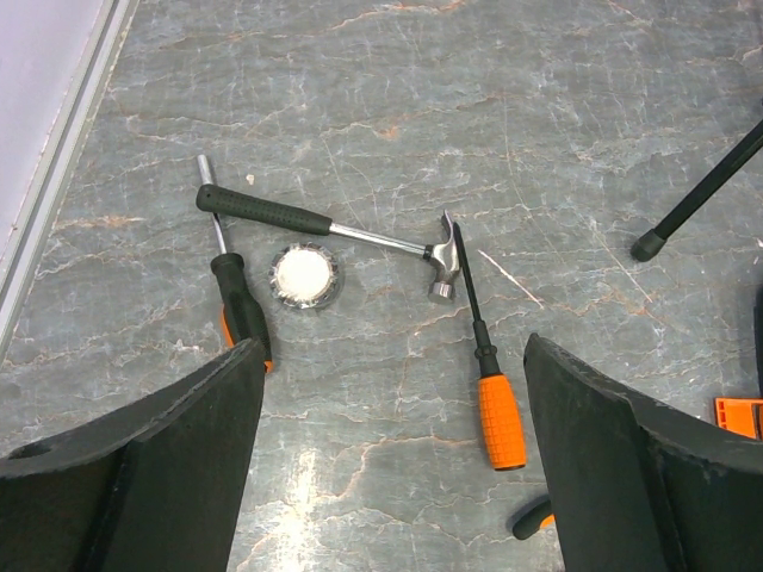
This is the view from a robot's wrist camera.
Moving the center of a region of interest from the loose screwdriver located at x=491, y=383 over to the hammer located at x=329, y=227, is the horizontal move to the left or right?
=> left
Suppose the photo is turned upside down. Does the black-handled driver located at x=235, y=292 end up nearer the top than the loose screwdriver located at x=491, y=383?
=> no
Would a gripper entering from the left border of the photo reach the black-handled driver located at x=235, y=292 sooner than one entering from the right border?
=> yes
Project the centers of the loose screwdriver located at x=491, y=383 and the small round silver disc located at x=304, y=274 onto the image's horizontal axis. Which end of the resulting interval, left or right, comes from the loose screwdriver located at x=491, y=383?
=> right
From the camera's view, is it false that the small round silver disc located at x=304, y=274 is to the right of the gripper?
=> yes
